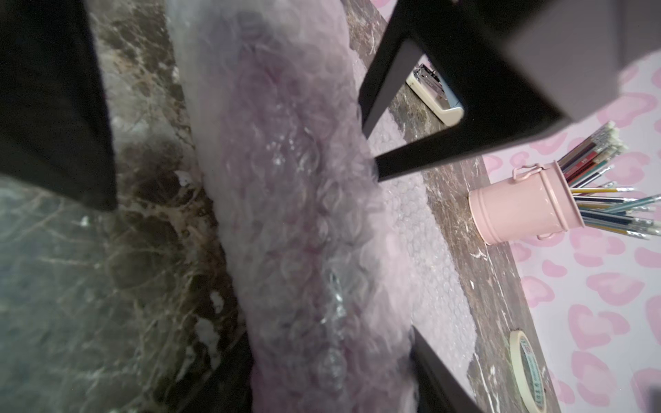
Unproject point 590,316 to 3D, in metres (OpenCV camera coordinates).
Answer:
(0.479, 0.186, 0.420)

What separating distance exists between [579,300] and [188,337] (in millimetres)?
642

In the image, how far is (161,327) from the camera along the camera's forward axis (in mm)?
80

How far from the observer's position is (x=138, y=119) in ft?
0.309

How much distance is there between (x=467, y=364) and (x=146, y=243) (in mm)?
270

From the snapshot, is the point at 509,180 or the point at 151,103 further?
the point at 509,180

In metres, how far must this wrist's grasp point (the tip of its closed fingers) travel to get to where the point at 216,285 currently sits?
0.051

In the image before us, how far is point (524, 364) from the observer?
0.329 m

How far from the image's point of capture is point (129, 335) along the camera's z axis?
74 millimetres

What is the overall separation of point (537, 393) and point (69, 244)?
1.662 feet

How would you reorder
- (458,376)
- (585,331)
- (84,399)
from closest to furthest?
(84,399) < (458,376) < (585,331)

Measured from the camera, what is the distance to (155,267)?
0.084m

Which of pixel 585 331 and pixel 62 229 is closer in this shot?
pixel 62 229

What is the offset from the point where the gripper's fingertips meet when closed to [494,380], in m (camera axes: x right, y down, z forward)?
(0.179, 0.124, 0.154)

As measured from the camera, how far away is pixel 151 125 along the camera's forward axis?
0.097m

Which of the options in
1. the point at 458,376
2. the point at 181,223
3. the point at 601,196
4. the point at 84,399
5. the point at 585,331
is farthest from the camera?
the point at 585,331

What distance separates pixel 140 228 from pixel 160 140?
36 millimetres

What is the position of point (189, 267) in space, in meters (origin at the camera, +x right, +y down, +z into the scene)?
(-0.055, 0.022, 0.091)

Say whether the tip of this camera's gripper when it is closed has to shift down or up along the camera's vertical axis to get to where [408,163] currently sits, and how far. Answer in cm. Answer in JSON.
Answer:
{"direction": "up", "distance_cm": 6.5}

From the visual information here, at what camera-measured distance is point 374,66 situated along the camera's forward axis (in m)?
0.091

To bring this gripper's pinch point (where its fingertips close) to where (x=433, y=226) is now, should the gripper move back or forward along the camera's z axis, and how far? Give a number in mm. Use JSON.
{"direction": "forward", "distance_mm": 161}

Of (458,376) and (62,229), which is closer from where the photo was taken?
(62,229)

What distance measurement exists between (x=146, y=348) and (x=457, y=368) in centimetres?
23.1

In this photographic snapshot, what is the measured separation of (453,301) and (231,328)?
22.2cm

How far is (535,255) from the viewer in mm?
497

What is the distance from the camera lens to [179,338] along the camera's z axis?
0.083 meters

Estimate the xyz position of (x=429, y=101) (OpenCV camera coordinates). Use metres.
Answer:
(0.161, -0.158, 0.369)
